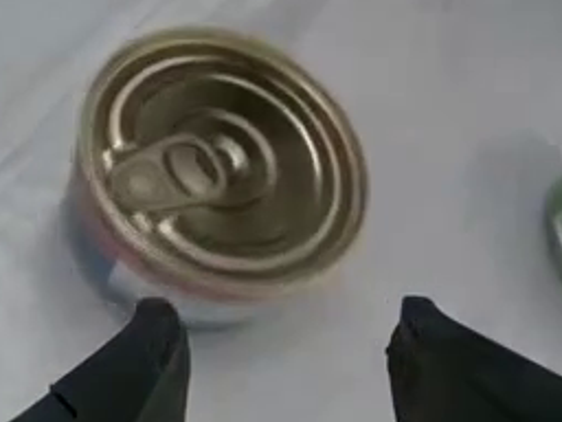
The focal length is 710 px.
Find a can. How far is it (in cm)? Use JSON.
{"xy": [220, 176], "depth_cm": 19.6}
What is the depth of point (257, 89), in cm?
21.5
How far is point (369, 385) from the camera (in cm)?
23.2
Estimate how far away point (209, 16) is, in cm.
28.6
